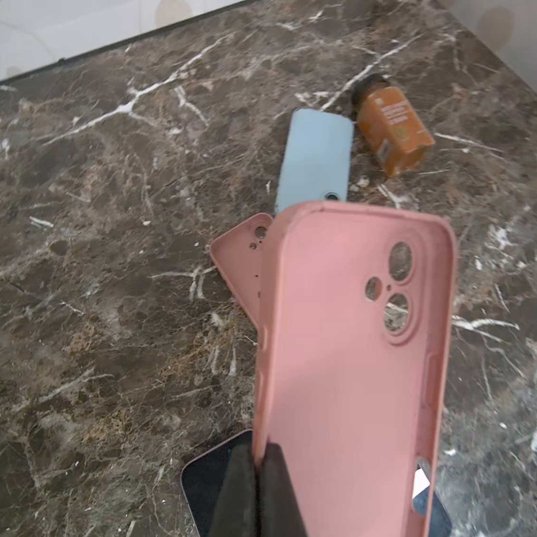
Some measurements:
Give me the longest visible dimension of the orange spice bottle. In millimeters, please. around 113 mm
I want to know how far the orange spice bottle at x=392, y=129 is from the pink phone case at x=348, y=380. In millimeters, please. around 319 mm
